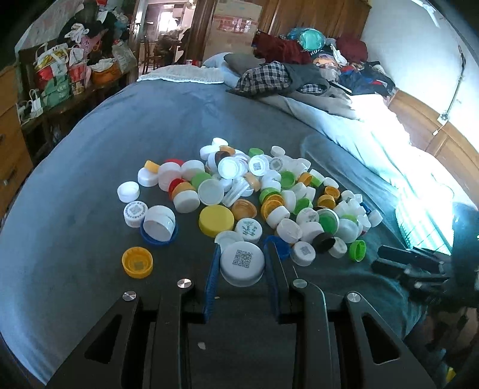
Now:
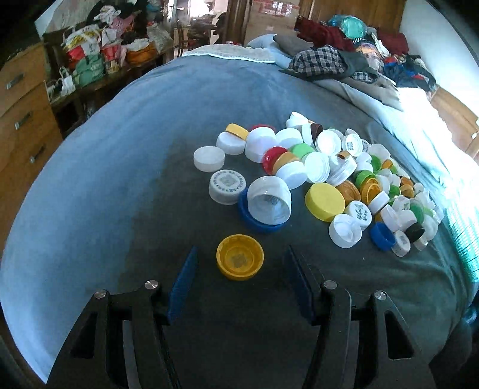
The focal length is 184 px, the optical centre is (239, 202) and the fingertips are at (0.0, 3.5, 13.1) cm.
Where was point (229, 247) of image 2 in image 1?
[132, 256]
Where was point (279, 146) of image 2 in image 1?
[178, 178]
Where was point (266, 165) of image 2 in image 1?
[170, 193]
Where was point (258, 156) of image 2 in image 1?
[166, 186]
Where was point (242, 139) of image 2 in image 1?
[154, 173]
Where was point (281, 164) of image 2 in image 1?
[176, 194]
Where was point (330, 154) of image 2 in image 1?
[233, 177]
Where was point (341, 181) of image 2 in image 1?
[232, 202]
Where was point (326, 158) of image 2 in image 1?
[224, 182]
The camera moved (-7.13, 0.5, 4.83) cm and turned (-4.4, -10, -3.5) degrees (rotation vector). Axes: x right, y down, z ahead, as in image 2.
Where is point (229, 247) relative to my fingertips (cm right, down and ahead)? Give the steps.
Match in image 1: (132, 256)
Lens distortion: too large to triangulate
Depth: about 11.6 cm
Right of the camera = (x - centre x) * depth / focal length = (229 - 239) * 11.6 / 184 = -0.6 cm
Down from the camera = (y - centre y) * depth / focal length = (247 - 202) * 11.6 / 184 = 2.8 cm
From the fingertips = (right, down, depth) - fingertips = (-0.6, 2.8, 11.6) - (0.0, 3.5, 13.1) = (-0.6, -0.7, -1.5) cm
Between the fingers? yes
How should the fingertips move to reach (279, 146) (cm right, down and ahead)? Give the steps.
Match in image 1: (178, 178)
Lens distortion: small
Without the rotation = (178, 178) rotated by (4.4, 10, 3.5) degrees = (213, 162)
Shift in x = 213 - 279 = -66 px
Pixels from centre = 213 - 239 = -26 px
Depth = (focal length * move right - pixels from centre * move ahead) / shift = (184 * (-7.13) - (-26) * 4.83) / (-66) = (-1311.92 - (-125.58)) / (-66) = -1186.34 / (-66) = 18.0 cm
Right of the camera: about 4.0 cm
Down from the camera: about -5.7 cm
From the fingertips = (right, down, depth) - fingertips = (4.0, -5.7, 18.0) - (0.0, 3.5, 13.1) = (4.0, -9.2, 4.9) cm
Between the fingers? no
